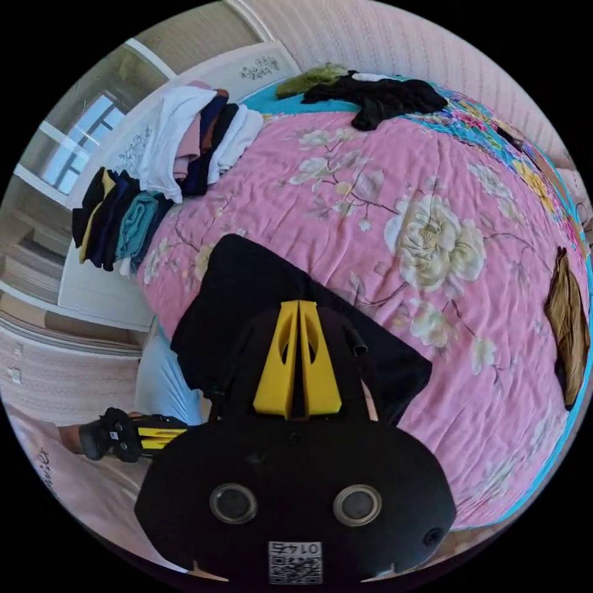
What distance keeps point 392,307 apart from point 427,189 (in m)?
0.22

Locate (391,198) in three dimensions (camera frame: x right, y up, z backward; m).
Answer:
(0.156, 0.171, -0.229)

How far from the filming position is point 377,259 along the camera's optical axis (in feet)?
0.73

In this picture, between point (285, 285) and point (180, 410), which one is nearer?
point (285, 285)

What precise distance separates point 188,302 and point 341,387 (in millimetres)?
343

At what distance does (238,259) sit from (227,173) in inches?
12.98

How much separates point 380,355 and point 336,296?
8.5 cm

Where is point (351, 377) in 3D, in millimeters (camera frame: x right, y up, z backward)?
(23, -32, -67)

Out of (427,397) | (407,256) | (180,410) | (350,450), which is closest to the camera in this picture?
(350,450)

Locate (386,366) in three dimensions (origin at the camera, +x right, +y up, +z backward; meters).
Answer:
(0.097, -0.070, -0.166)

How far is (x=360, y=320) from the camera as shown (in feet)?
0.61

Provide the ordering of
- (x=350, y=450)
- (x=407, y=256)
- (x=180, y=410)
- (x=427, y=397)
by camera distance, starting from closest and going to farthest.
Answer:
(x=350, y=450) → (x=427, y=397) → (x=407, y=256) → (x=180, y=410)

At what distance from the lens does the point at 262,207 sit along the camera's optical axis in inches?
11.80

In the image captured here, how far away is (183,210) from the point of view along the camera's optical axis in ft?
1.30

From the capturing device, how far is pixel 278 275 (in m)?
0.22

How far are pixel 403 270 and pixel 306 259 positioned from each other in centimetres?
13.9

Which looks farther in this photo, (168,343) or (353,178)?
(168,343)

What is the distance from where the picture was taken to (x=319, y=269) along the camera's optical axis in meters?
0.24

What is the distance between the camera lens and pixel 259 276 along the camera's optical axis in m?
0.23

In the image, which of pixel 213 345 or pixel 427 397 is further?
pixel 213 345

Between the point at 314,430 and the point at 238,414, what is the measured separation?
0.094 feet

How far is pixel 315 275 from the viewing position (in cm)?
24.2

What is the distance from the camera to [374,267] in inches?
8.65
